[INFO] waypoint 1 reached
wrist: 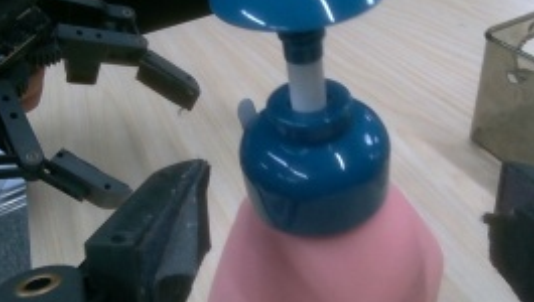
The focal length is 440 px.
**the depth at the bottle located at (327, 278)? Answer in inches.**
It's about 4.3 in away.

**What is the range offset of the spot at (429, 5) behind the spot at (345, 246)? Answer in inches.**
Estimated 13.4 in.

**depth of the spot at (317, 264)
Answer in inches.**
Maybe 4.3 in.

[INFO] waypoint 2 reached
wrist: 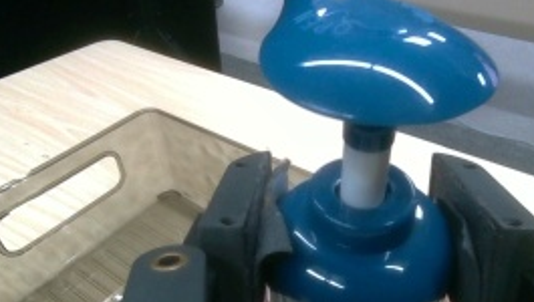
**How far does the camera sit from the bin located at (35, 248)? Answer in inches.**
About 11.0 in from the camera.

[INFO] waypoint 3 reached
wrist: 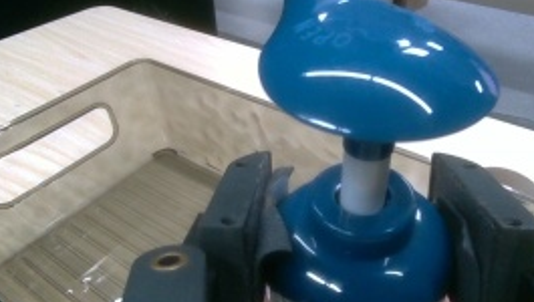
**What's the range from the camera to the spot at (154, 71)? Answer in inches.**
The depth is 11.7 in.

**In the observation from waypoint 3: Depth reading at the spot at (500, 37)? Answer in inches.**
That's 74.7 in.

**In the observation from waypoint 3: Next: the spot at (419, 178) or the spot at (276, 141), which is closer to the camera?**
Pretty sure it's the spot at (419, 178).

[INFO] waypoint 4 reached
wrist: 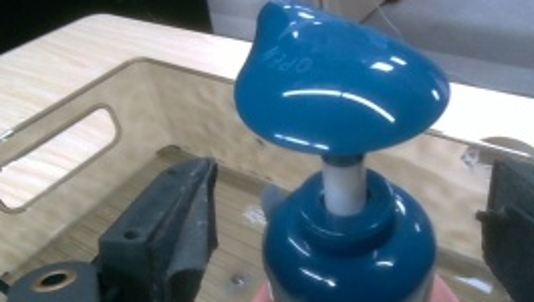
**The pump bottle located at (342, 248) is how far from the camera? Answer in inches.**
Depth: 3.2 in.

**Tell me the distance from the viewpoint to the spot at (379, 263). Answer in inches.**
It's about 3.2 in away.

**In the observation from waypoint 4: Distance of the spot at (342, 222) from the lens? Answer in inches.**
That's 3.2 in.

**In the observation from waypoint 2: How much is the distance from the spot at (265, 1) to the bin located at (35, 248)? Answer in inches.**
That's roughly 99.1 in.

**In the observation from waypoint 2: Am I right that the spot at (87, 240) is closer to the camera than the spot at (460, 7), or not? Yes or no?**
yes

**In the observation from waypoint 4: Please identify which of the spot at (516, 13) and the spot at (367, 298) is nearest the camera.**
I'd say the spot at (367, 298).

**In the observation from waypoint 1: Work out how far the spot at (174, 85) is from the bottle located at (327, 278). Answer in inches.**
Somewhere around 7.9 in.

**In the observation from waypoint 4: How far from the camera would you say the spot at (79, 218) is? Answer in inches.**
About 11.8 in.

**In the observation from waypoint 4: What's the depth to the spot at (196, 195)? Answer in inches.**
The camera is 3.5 in from the spot at (196, 195).

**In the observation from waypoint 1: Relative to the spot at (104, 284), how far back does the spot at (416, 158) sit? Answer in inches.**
Roughly 8.3 in.

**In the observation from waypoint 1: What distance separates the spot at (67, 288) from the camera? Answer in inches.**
It's about 2.5 in away.

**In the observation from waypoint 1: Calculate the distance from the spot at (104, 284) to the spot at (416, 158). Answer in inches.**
About 9.6 in apart.

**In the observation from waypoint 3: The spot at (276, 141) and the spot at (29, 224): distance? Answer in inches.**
Approximately 6.2 in.

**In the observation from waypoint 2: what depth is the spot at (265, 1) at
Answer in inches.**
Around 102.6 in.

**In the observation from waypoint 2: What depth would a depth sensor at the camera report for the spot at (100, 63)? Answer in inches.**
Estimated at 21.9 in.

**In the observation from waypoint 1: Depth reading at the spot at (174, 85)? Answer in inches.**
It's roughly 11.1 in from the lens.

